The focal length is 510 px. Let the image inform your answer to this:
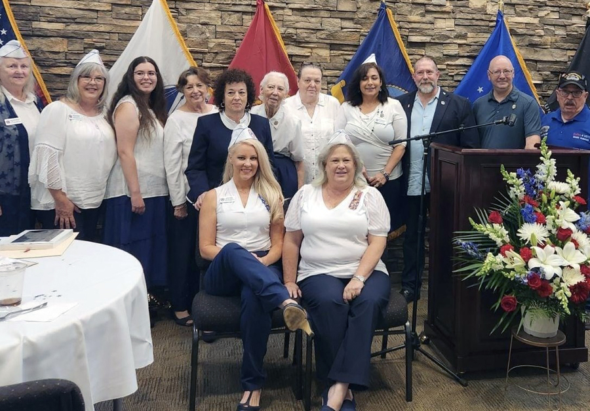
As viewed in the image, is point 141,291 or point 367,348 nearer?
point 141,291

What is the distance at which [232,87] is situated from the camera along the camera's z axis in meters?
2.72

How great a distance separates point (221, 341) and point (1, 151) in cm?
153

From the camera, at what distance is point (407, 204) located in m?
3.42

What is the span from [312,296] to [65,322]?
1.10 m

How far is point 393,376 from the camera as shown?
95.7 inches

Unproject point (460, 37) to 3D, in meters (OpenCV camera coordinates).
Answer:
(1.26, -1.28, 3.92)

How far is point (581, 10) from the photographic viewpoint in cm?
404

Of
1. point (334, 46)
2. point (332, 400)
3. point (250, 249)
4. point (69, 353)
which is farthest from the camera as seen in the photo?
point (334, 46)

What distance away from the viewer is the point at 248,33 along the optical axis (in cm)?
359

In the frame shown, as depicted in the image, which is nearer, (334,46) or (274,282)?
(274,282)

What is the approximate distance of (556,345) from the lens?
2.12 metres

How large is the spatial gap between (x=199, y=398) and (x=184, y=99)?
2113 mm

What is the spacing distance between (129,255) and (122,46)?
7.13 ft

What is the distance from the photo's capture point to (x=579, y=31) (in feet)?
13.3

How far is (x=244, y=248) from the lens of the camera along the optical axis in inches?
87.0

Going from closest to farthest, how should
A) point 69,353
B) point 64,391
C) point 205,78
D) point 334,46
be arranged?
point 64,391
point 69,353
point 205,78
point 334,46

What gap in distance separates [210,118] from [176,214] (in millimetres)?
597

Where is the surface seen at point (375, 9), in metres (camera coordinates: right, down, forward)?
(0.59, -1.45, 3.80)

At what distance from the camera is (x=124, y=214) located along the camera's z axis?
2926 mm

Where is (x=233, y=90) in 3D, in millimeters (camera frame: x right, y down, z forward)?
(-325, -608, 2725)

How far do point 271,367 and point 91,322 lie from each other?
1.35 m

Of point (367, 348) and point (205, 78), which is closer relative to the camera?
point (367, 348)
